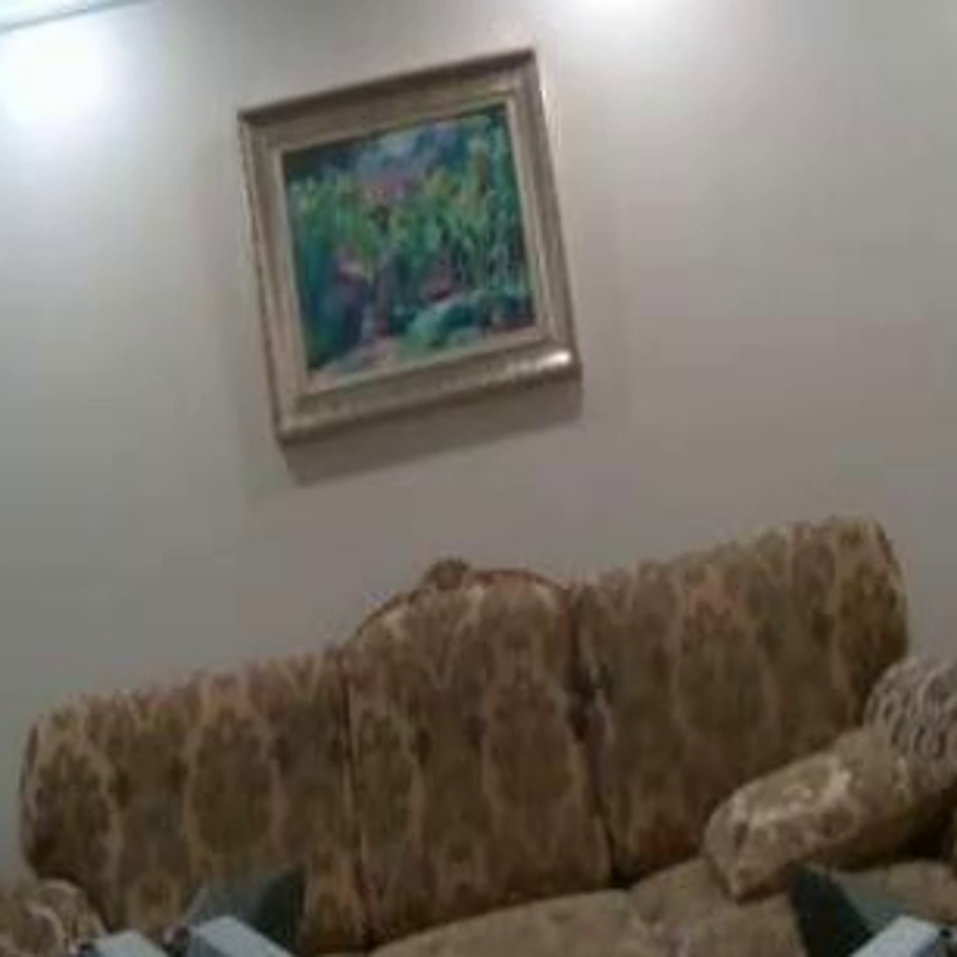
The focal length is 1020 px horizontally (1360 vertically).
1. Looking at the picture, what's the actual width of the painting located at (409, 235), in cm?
79 centimetres
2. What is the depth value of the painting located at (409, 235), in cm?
267 centimetres
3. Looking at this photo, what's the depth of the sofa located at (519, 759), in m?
2.26 metres
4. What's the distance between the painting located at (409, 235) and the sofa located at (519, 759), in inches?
43 inches
